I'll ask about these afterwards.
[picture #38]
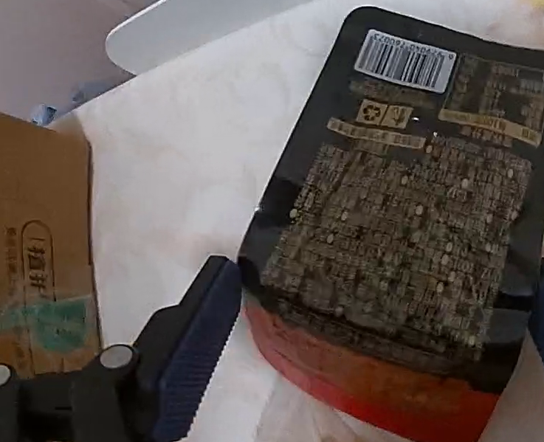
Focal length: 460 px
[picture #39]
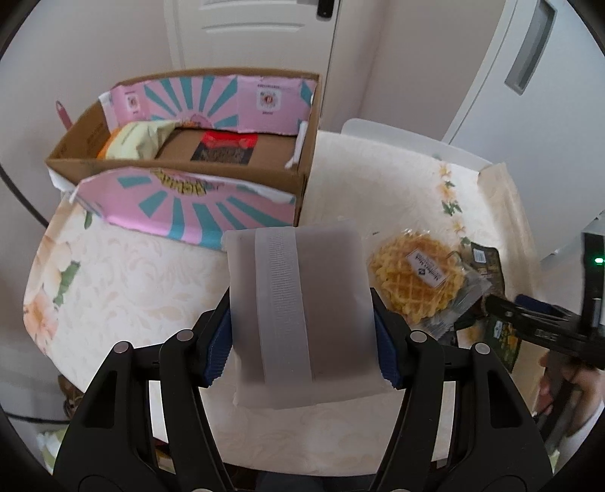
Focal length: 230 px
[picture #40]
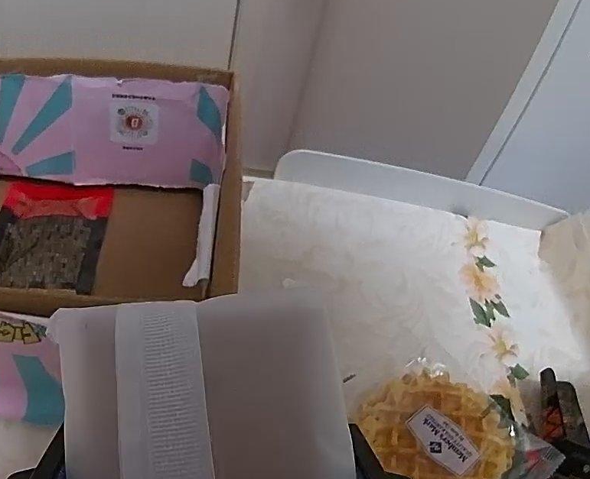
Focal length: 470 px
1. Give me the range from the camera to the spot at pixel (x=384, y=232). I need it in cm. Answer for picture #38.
About 10.5 centimeters
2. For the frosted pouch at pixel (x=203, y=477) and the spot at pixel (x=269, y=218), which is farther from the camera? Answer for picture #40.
The spot at pixel (x=269, y=218)
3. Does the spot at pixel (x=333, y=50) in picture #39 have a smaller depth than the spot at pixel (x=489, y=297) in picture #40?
No
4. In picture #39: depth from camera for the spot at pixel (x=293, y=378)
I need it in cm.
About 8.6 centimeters
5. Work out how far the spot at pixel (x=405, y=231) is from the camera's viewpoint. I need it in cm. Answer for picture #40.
About 36.3 centimeters
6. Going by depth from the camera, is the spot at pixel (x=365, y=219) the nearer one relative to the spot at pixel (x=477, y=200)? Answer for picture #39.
Yes
